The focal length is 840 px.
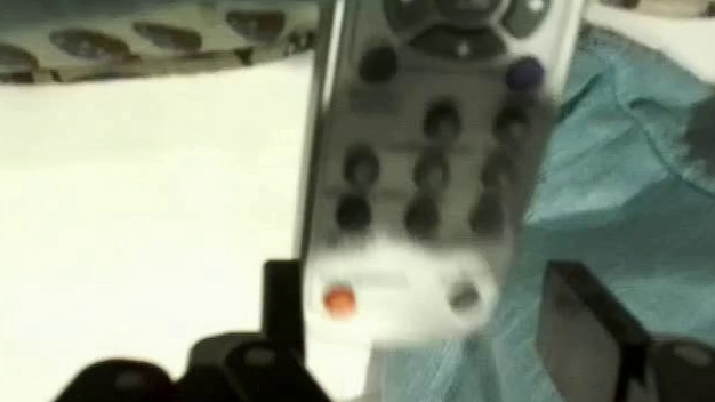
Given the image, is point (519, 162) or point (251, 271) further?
point (251, 271)

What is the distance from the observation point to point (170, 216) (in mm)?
315

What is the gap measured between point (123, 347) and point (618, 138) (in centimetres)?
20.8

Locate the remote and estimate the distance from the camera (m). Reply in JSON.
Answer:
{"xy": [425, 142], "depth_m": 0.151}

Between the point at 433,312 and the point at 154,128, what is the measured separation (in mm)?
164

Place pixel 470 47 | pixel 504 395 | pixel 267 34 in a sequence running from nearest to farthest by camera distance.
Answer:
pixel 470 47 < pixel 267 34 < pixel 504 395

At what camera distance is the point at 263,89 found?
298 mm

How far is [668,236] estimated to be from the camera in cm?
28.2

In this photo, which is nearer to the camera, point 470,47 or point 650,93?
point 470,47

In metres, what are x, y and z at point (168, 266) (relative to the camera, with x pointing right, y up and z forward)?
(-0.075, -0.026, 0.326)

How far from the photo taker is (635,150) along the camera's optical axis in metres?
0.303

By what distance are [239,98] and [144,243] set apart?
0.070m

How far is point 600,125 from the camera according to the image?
303mm

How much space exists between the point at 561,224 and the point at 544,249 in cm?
1.2

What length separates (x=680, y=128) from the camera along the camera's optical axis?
30.8 centimetres

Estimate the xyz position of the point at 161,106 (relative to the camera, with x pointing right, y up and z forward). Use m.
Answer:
(-0.070, 0.034, 0.294)

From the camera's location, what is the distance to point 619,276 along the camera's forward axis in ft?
0.903

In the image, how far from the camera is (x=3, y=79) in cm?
19.8
